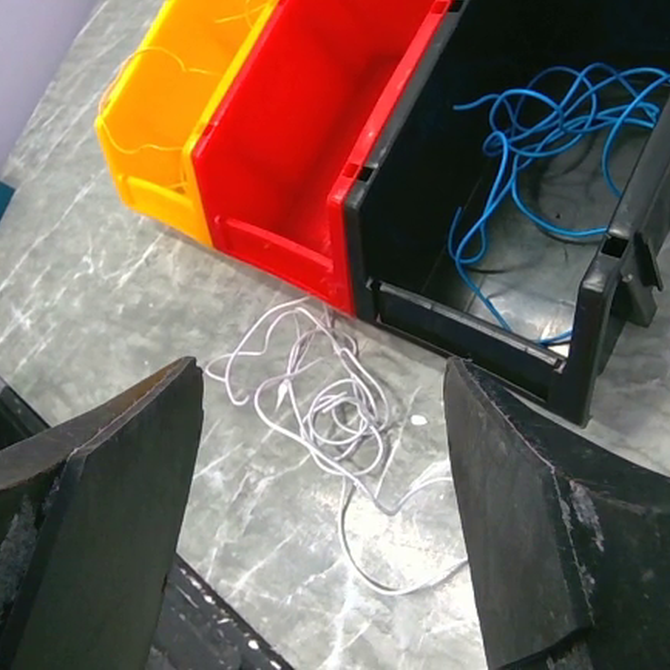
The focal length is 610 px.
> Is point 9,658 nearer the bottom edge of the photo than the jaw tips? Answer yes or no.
Yes
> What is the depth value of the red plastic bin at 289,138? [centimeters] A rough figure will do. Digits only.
38
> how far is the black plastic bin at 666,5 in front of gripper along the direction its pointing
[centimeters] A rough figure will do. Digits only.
17
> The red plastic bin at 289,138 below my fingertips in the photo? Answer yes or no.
No
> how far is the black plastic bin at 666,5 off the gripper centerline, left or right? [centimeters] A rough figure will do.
right by 14
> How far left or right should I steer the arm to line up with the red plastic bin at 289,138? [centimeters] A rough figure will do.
left by 3
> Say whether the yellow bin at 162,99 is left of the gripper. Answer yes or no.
Yes
